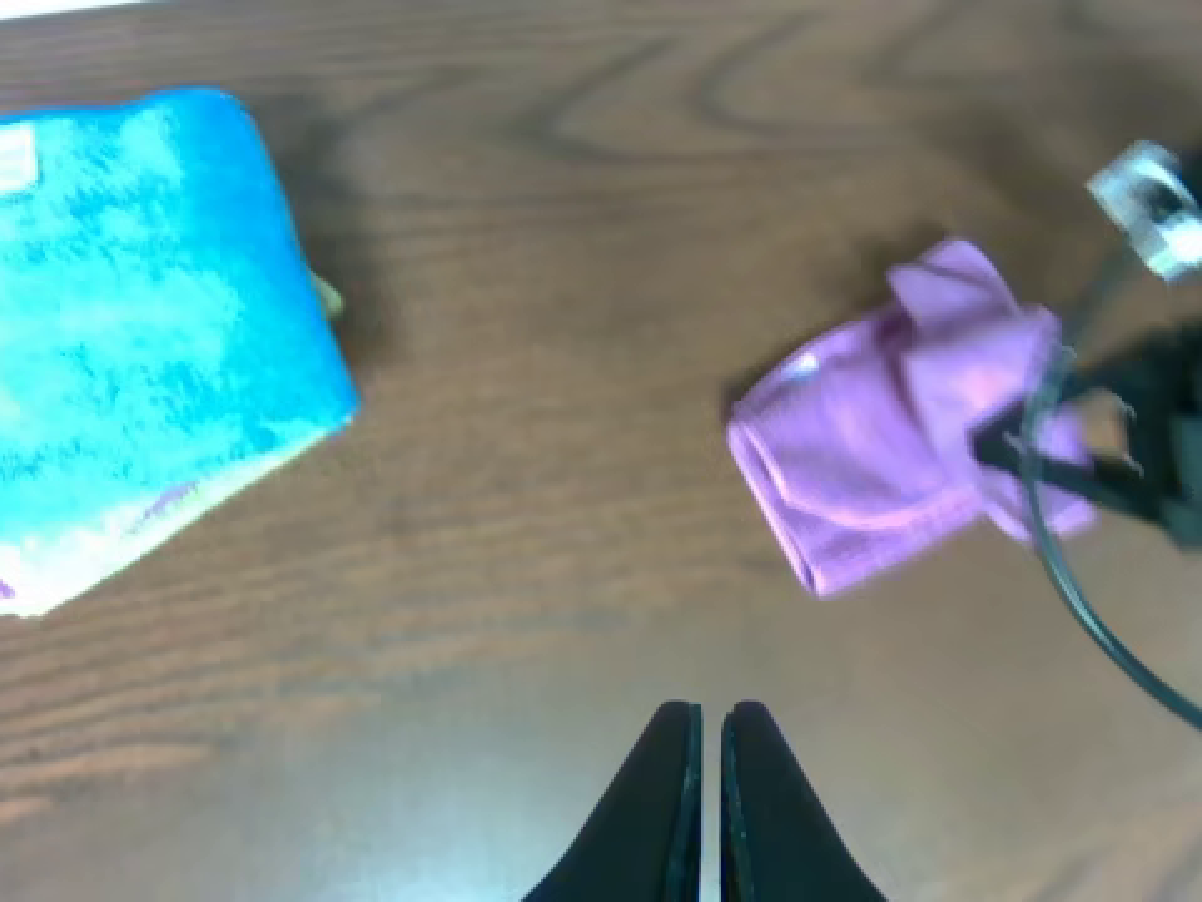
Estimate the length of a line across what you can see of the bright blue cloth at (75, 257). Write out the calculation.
Actual span ≈ 13.4 cm
Edges: (41, 114), (133, 500)
Span in the image = √((133 − 41)² + (500 − 114)²) = 397 px
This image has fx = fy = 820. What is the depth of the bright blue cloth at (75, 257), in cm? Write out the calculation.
Distance = focal length × actual span / span in the image = 820 × 13.4 / 397 = 27.7 cm
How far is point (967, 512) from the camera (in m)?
0.392
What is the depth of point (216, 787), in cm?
33.9
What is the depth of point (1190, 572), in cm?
43.3
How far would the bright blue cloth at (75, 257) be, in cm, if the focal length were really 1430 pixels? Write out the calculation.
Distance = focal length × actual span / span in the image = 1430 × 13.4 / 397 = 48.3 cm
